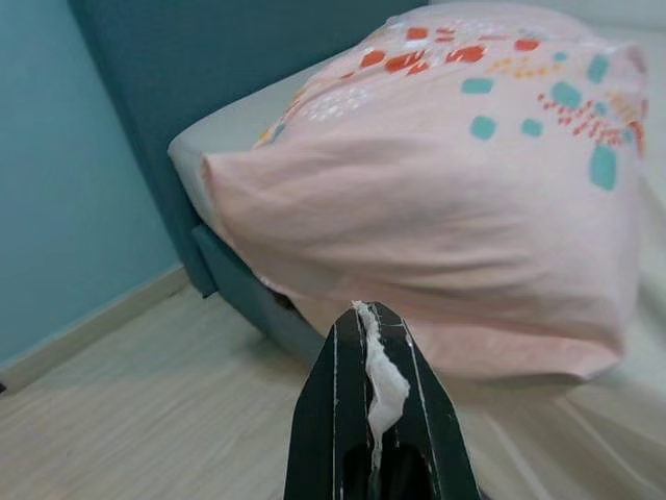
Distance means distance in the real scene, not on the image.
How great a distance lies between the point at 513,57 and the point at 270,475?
70.4 cm

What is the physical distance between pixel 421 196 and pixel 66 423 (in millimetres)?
876

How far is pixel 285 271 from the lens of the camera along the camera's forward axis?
430 millimetres

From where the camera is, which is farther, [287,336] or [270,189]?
[287,336]

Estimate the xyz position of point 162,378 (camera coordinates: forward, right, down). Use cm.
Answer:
(87.5, -36.4, 26.8)

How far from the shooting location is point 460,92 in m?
0.341

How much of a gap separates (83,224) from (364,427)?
3.053ft

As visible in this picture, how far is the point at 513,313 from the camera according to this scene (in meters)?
0.324

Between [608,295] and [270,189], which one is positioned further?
[270,189]

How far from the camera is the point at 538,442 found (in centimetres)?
37.5

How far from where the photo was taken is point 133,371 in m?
0.895

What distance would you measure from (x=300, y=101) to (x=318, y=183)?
124 millimetres

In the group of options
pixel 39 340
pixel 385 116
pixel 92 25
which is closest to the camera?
pixel 385 116

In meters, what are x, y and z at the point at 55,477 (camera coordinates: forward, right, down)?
(0.762, -0.511, 0.412)

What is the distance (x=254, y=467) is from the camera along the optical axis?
728 millimetres

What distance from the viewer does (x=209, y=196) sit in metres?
0.406

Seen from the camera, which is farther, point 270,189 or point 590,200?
point 270,189

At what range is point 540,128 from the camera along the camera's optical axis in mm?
316

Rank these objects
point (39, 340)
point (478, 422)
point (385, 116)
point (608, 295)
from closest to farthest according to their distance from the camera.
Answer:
point (608, 295), point (385, 116), point (478, 422), point (39, 340)

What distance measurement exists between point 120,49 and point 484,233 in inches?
26.07

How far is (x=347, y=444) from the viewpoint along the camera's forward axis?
0.066 metres

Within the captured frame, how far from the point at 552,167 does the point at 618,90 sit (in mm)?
130

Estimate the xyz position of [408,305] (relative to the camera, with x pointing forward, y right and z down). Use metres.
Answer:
(0.386, 0.064, 0.051)
